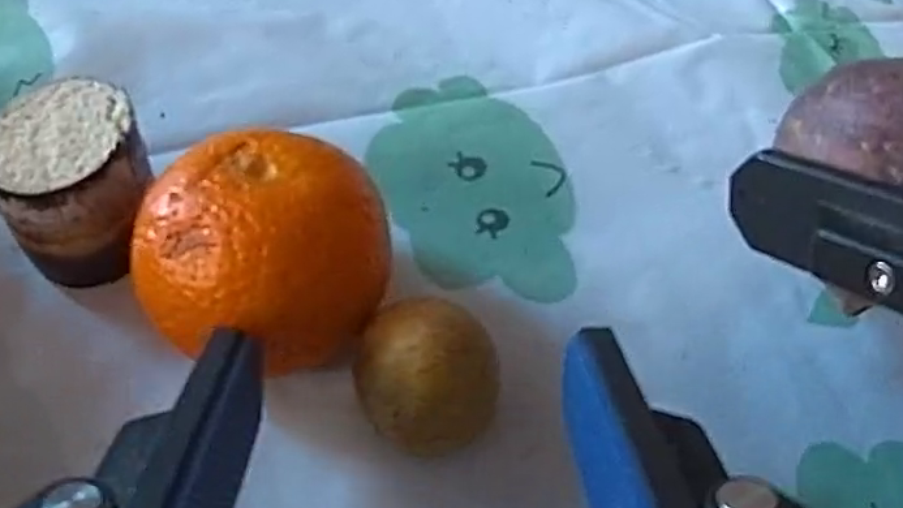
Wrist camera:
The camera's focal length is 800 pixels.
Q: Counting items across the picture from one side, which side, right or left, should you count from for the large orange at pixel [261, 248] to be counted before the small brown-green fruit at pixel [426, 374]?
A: Left.
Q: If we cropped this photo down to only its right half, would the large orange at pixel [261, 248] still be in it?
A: No.
